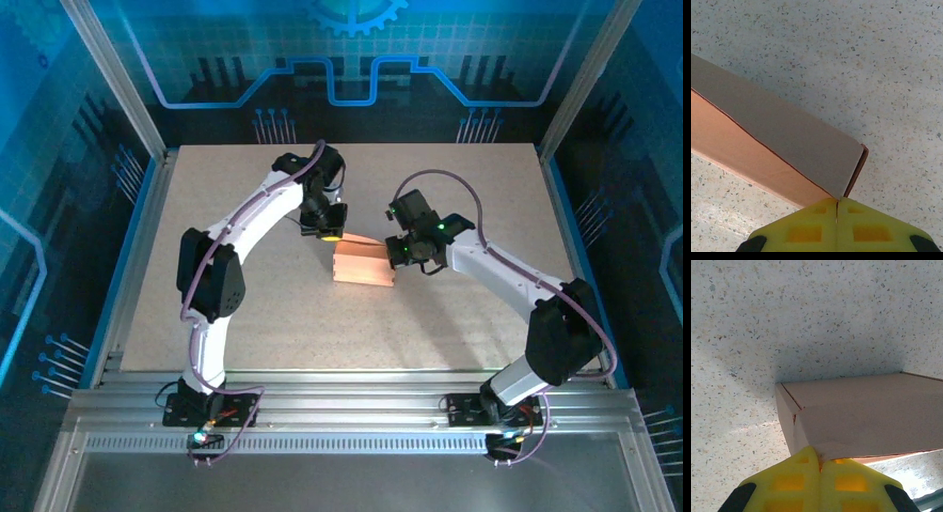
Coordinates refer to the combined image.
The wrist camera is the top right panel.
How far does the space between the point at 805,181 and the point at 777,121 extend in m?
0.038

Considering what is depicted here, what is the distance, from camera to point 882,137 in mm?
210

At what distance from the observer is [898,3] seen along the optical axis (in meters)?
0.211

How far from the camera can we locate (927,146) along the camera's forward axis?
20.4 cm

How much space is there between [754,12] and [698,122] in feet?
0.541

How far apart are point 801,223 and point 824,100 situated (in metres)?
0.157

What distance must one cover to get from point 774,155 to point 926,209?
167 mm

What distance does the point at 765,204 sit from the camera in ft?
0.737

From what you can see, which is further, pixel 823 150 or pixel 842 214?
pixel 823 150

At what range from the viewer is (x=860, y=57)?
0.706ft

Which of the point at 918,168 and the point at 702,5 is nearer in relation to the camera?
the point at 918,168

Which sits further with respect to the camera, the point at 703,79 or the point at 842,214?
the point at 703,79

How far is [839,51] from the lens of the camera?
21.8 centimetres

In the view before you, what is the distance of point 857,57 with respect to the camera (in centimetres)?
21.6

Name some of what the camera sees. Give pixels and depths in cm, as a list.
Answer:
- box (732, 128): 10.6 cm

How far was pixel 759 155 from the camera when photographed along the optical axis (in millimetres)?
103

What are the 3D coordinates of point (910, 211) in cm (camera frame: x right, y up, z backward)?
(8.4, -7.8, -20.4)

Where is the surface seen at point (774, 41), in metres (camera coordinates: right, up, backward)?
(-0.041, 0.082, -0.228)
